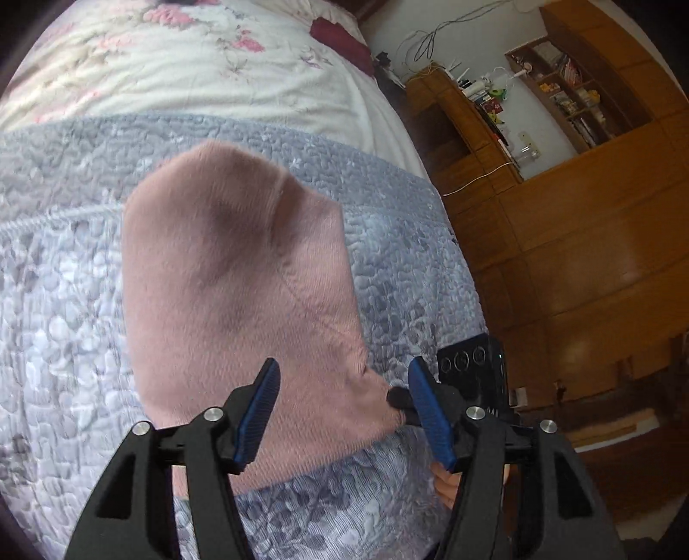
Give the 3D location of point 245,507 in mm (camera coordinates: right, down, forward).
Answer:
(-91, 198, 170)

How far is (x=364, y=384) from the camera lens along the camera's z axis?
25.4cm

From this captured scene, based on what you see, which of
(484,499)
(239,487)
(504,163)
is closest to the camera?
(484,499)

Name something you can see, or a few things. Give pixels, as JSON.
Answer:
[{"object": "dusty-pink ribbed knit garment", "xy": [241, 275]}]

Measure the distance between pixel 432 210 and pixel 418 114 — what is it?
149.0 cm

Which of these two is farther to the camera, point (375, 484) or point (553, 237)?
point (553, 237)

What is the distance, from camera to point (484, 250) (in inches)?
55.15

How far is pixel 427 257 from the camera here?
1.635 feet

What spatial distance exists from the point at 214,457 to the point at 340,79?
83.0 cm

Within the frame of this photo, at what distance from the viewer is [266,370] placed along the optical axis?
0.102m

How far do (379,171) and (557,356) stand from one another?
142.6 centimetres

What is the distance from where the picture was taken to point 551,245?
3.581ft

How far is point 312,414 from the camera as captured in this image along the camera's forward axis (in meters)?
0.207

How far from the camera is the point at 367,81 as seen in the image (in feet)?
2.423

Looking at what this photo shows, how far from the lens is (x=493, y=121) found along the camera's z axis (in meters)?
1.609

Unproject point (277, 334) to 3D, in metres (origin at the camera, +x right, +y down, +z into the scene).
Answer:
(-0.057, 0.035, 0.216)

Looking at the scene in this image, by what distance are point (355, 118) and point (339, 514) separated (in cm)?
74.8

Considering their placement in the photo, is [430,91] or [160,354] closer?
[160,354]
